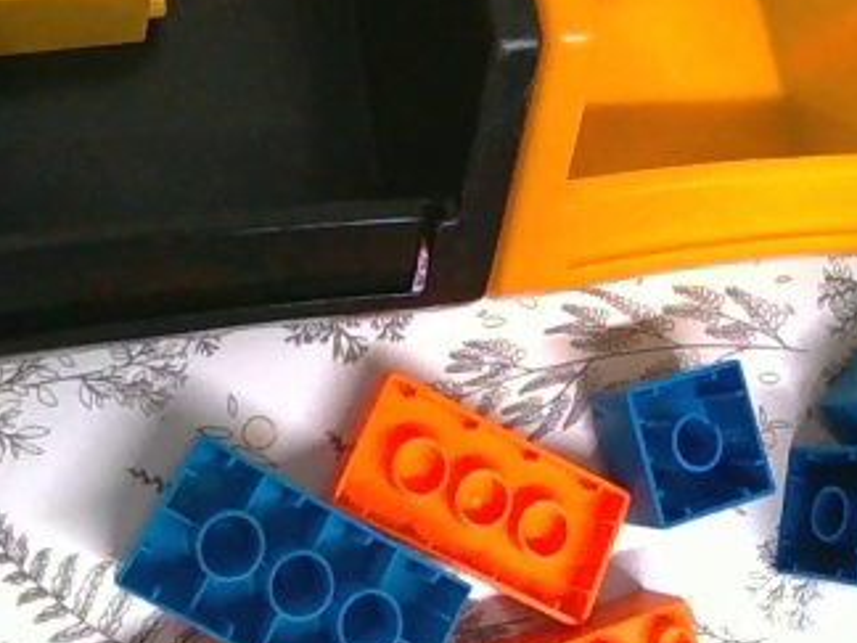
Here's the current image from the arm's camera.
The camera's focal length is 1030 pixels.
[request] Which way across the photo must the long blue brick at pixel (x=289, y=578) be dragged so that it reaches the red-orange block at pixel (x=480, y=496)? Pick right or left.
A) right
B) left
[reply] A
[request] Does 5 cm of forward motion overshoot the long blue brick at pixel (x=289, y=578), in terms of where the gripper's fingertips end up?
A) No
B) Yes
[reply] A
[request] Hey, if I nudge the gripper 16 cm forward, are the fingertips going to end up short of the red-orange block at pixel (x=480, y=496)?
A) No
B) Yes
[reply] A
